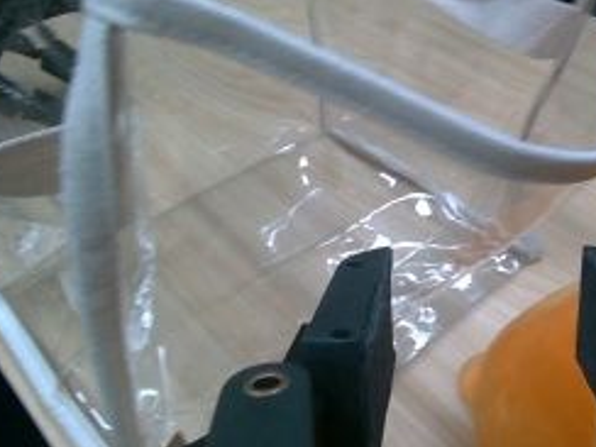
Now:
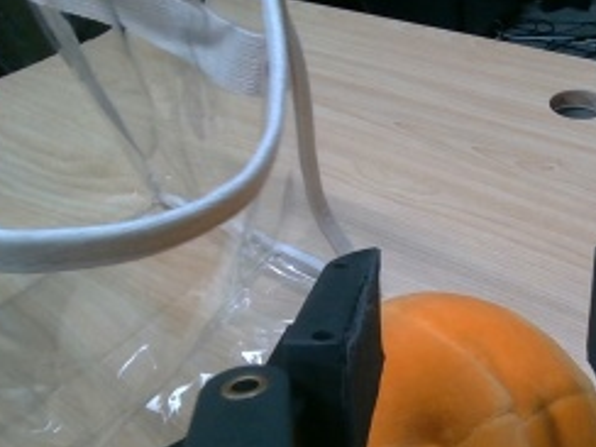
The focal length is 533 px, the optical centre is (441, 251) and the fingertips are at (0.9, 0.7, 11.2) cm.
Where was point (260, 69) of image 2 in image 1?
[549, 34]
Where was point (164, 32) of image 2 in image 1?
out of view
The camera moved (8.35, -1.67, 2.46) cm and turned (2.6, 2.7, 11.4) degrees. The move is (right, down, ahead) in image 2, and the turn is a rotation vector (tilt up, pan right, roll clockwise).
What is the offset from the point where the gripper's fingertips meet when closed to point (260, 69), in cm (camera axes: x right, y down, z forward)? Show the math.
Match in image 1: (549, 34)
Lens distortion: small
Without the rotation = (549, 34) rotated by (-2.6, -2.7, -11.4) degrees = (480, 49)
Parallax in x = 480 - 260 = 220 px
Pixels from centre = 480 - 441 = 39 px
Depth = (focal length * move right - pixels from centre * move ahead) / parallax = (533 * 8.35 - 39 * 2.46) / 220 = (4450.55 - 95.94) / 220 = 4354.61 / 220 = 19.8 cm
Right of the camera = (x - centre x) * depth / focal length = (260 - 441) * 19.8 / 533 = -6.7 cm
Down from the camera = (y - centre y) * depth / focal length = (69 - 251) * 19.8 / 533 = -6.8 cm
Offset = (right, down, depth) - fingertips = (-6.7, -6.8, 19.8) - (0.9, 0.7, 11.2) = (-7.6, -7.5, 8.6) cm
If I closed now, would that point be between the fingertips? no
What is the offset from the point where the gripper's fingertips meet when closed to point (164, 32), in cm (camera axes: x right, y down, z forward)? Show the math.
Match in image 1: out of view, so can't triangulate
Depth ≈ 25.0 cm
Right of the camera = (x - centre x) * depth / focal length = (164 - 441) * 25.0 / 533 = -13.0 cm
Down from the camera = (y - centre y) * depth / focal length = (32 - 251) * 25.0 / 533 = -10.3 cm
Offset = (right, down, depth) - fingertips = (-13.0, -10.3, 25.0) - (0.9, 0.7, 11.2) = (-13.9, -11.0, 13.8) cm
If I closed now, would that point be between the fingertips? no
